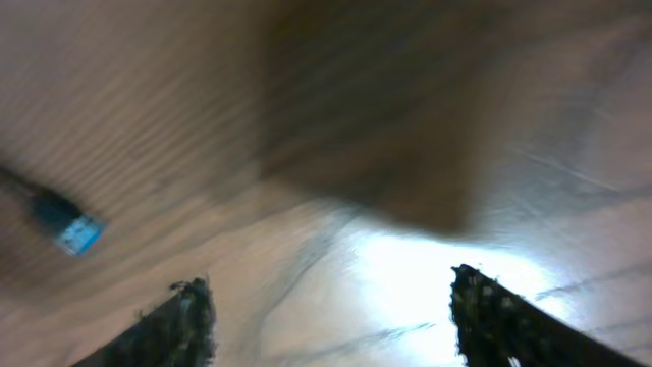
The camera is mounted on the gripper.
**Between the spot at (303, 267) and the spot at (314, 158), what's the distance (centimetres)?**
Around 4.5 centimetres, point to point.

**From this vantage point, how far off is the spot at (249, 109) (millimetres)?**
Looks like 123 millimetres.

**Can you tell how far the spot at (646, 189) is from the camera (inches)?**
Maybe 3.9 inches.

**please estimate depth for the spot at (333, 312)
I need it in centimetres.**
13.6 centimetres.

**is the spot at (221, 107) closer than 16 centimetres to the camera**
Yes.

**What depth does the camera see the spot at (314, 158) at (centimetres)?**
That's 12.1 centimetres.

